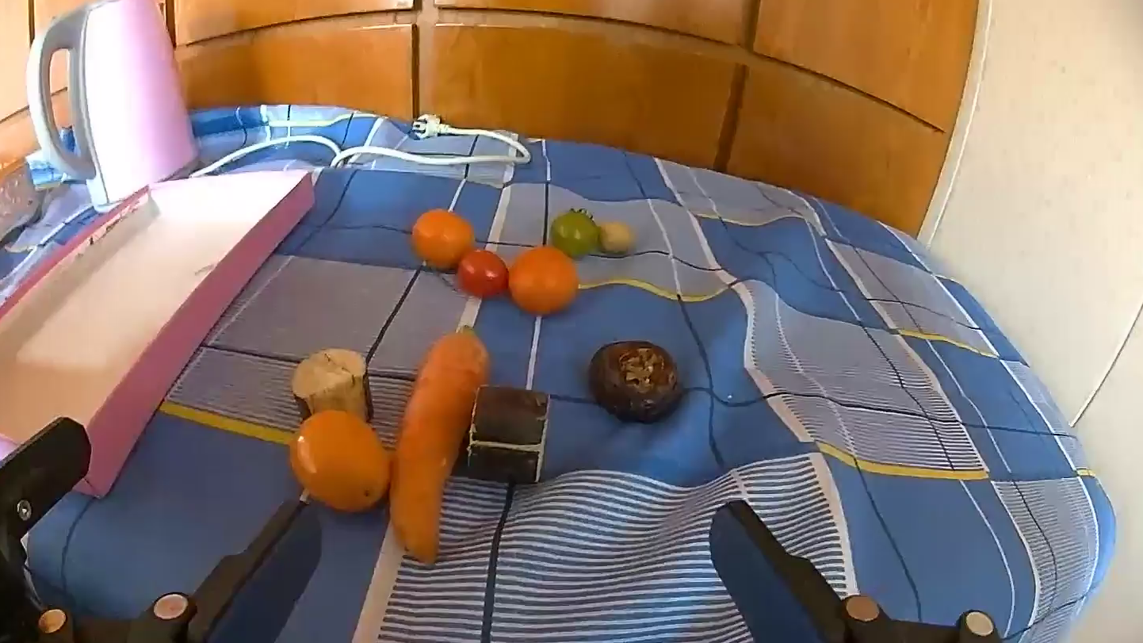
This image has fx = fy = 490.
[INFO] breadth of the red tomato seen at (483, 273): 0.03 m
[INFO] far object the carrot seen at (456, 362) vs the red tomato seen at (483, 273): the red tomato
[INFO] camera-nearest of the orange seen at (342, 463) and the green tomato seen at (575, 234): the orange
